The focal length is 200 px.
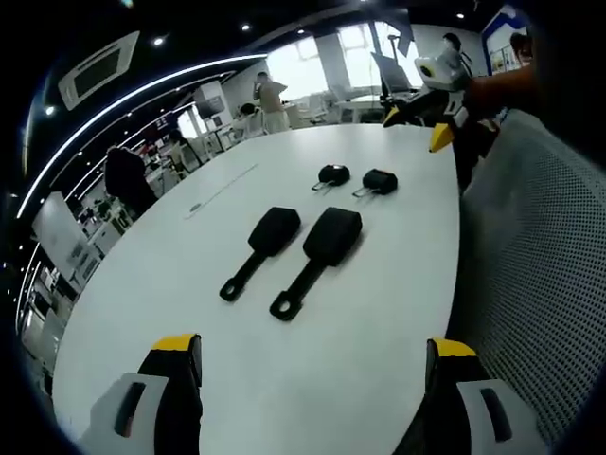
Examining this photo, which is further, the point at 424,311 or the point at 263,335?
the point at 263,335

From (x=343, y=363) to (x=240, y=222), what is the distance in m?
0.288

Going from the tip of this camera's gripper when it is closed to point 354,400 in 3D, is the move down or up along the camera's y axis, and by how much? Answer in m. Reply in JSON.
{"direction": "down", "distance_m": 0.072}

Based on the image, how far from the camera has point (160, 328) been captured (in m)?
0.216

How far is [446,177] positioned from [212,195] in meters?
0.550

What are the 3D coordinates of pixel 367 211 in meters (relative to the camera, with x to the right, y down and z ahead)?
(0.083, -0.044, 0.287)

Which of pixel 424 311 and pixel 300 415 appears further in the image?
pixel 424 311

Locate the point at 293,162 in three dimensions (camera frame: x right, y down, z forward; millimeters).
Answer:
(-48, -207, 498)

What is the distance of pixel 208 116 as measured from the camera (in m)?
3.335

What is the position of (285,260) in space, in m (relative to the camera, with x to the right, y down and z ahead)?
(-0.033, 0.023, 0.257)

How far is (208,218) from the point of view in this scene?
39.8 cm

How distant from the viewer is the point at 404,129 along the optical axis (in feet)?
1.830

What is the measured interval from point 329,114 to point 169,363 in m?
4.033

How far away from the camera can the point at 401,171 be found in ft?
1.151

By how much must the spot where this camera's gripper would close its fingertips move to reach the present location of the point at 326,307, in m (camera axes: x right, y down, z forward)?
(0.011, 0.008, 0.082)

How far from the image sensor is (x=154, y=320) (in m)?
0.228

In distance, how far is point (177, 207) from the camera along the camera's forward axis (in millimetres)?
520

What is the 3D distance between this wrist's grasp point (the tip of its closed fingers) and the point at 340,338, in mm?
67

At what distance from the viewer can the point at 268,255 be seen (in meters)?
0.267

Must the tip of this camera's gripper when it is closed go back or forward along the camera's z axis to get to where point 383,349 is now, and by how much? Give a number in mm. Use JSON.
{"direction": "forward", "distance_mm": 37}

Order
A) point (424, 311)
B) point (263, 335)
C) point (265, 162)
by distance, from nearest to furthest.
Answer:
1. point (424, 311)
2. point (263, 335)
3. point (265, 162)

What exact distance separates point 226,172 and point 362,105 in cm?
180.5

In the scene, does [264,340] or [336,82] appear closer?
[264,340]

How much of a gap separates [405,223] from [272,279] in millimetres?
189

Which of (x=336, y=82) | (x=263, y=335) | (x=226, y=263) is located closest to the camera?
(x=263, y=335)

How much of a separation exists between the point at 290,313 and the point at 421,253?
6.40 inches

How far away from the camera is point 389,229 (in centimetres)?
25.1
